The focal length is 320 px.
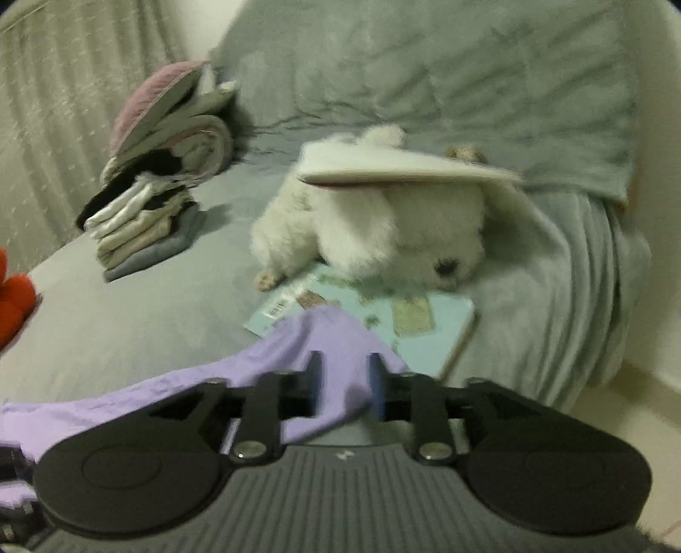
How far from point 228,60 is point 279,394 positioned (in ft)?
4.631

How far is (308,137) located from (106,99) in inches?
83.72

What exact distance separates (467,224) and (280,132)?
2.336 feet

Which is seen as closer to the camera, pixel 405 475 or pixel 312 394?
pixel 405 475

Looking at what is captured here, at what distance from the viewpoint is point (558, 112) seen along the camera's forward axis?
231 mm

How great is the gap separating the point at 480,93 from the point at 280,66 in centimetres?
59.8

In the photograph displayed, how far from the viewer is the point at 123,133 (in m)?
0.749

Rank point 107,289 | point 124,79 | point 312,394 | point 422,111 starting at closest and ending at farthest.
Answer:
1. point 312,394
2. point 422,111
3. point 107,289
4. point 124,79

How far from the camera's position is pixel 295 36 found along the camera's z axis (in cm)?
57.3

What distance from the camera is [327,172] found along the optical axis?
18.4cm

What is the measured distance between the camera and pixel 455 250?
0.743ft

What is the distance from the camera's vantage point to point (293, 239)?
27.4cm

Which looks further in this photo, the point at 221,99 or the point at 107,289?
the point at 221,99

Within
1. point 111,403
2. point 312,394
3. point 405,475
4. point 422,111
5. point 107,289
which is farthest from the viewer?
point 107,289

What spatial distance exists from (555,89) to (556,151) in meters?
0.066

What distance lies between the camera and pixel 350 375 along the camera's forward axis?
169 mm

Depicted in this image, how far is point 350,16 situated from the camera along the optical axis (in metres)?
0.406

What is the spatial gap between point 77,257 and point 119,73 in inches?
70.97

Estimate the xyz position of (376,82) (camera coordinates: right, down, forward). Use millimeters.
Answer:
(48, -309, 417)

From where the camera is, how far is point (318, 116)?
1.973 ft

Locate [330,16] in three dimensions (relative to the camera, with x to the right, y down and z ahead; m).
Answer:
(-0.028, -0.514, 0.452)

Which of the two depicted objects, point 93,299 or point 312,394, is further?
point 93,299

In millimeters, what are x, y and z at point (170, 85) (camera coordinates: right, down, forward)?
(-524, -595, 709)
